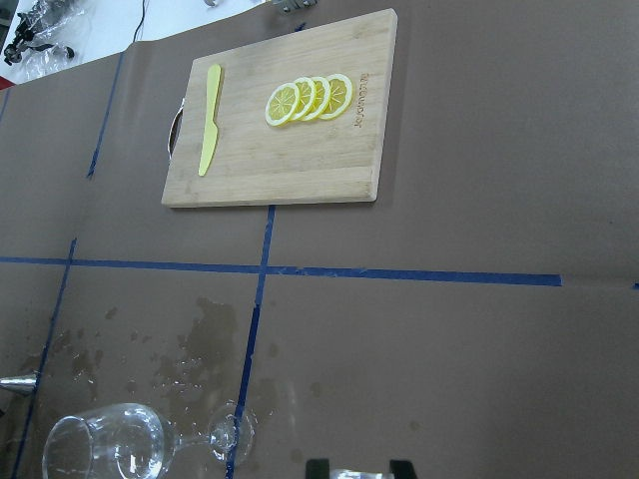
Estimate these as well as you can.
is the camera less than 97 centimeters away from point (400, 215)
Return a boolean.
true
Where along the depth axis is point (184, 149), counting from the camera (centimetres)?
about 66.7 centimeters
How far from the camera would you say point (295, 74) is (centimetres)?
about 60.0 centimeters
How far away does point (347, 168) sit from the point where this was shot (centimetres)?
about 52.2 centimeters
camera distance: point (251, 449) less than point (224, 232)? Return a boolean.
true
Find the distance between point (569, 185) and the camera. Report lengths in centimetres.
about 41.9 centimeters
